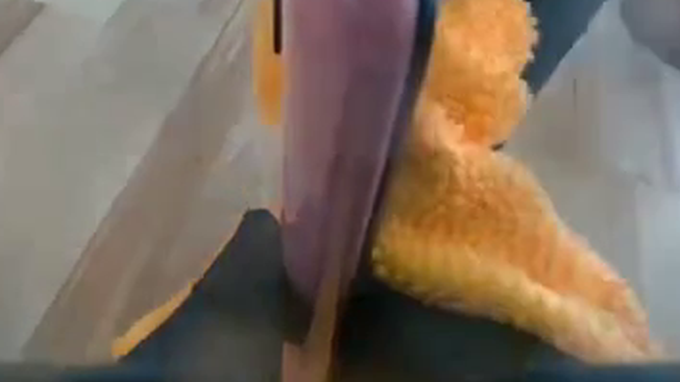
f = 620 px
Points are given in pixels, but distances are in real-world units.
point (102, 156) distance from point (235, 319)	17.0cm
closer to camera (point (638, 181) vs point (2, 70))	Point (2, 70)
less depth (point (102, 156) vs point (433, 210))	Point (433, 210)
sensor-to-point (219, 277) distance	8.1cm
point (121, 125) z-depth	22.9cm
